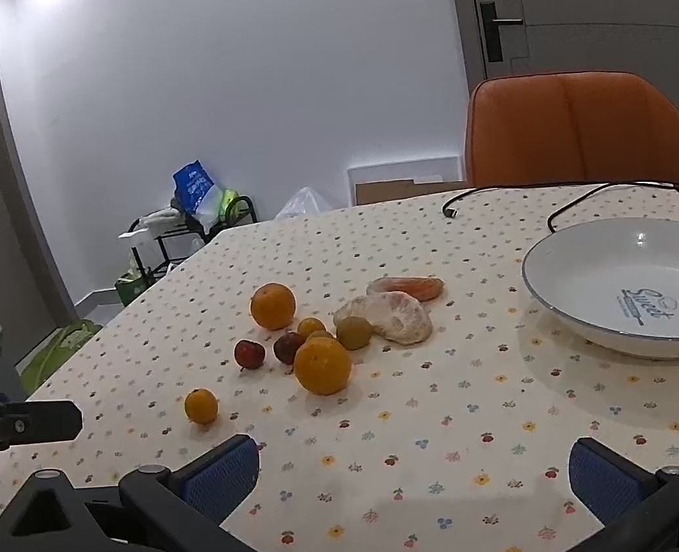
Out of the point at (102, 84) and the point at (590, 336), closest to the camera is the point at (590, 336).
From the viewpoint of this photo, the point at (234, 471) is 12 centimeters away.
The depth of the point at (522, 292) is 39 centimeters.
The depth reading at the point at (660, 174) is 71 centimeters.
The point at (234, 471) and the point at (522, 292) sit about 34 centimeters from each other.
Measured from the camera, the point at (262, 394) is 35 centimeters away.
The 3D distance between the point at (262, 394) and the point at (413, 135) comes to 166 centimeters.
